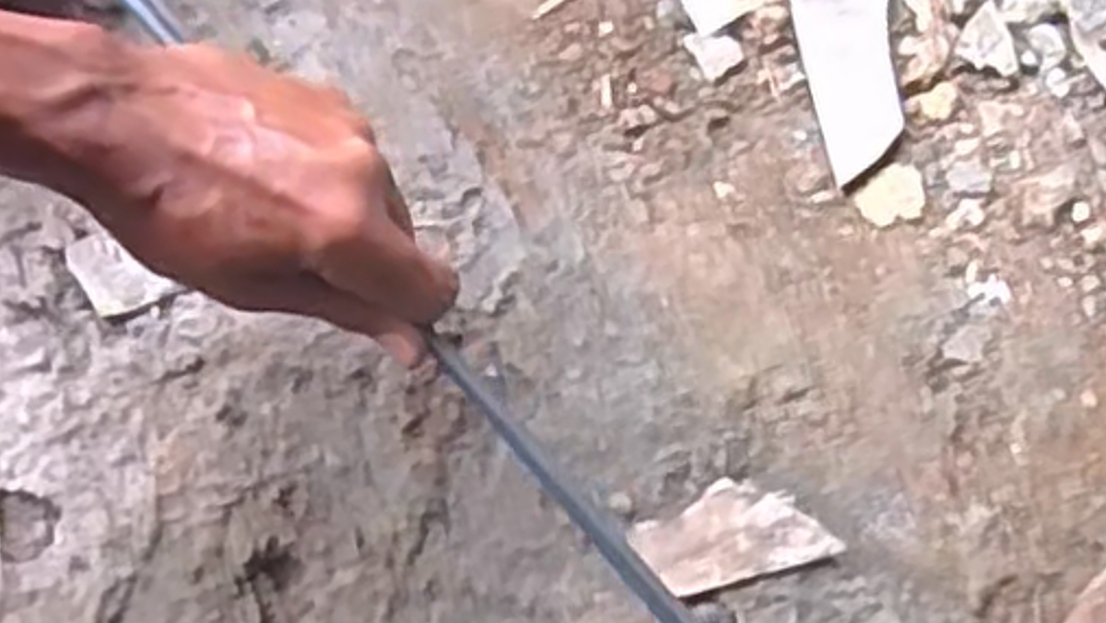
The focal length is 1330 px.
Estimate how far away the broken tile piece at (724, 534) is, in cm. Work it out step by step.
Endpoints: (631, 532), (843, 548)
True span ≈ 8.7 cm
Span in the image = √((843 - 631)² + (548 - 532)²) = 213 px
Depth = focal length · true span / span in the image = 1330 · 8.7 / 213 = 54.3 cm
